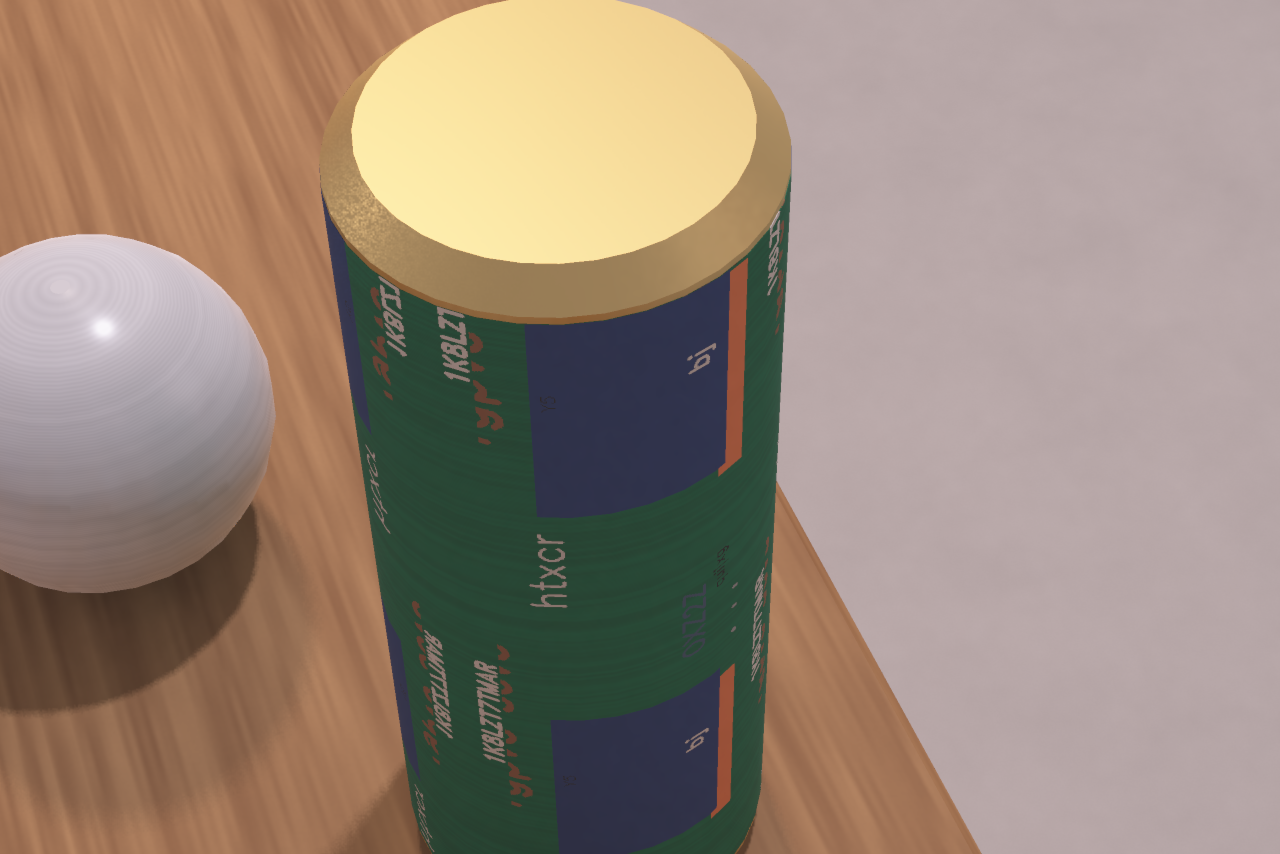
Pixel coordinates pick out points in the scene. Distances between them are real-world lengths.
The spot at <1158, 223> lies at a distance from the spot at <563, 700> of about 106.8 cm.
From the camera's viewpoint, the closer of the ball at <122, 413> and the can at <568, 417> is the can.
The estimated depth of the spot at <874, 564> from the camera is 116.1 cm.
